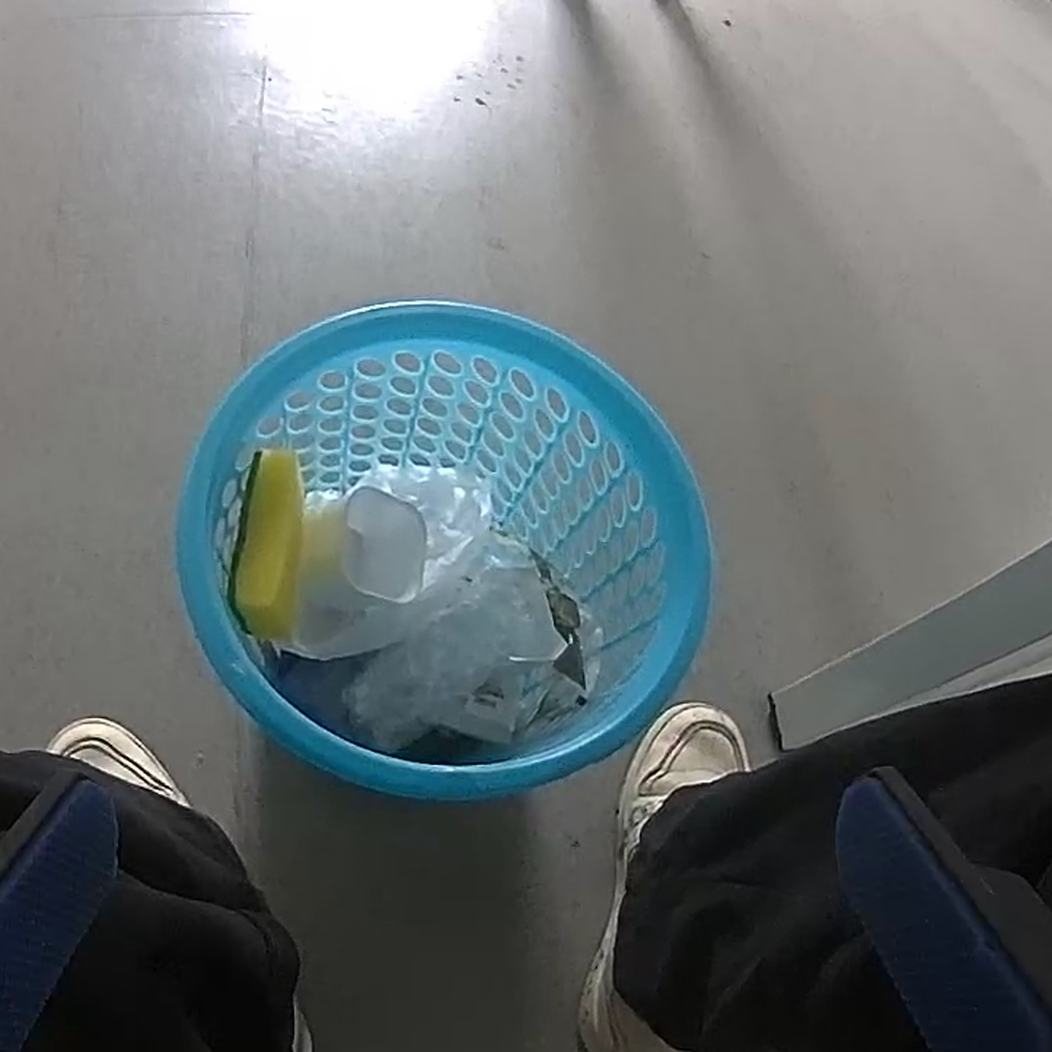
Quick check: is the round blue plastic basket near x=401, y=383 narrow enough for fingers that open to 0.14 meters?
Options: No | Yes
No
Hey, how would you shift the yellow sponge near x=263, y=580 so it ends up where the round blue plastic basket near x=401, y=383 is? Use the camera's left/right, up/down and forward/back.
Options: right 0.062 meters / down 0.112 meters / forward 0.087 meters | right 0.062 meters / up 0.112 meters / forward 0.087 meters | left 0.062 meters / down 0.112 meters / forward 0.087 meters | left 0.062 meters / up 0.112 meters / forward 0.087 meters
right 0.062 meters / up 0.112 meters / forward 0.087 meters
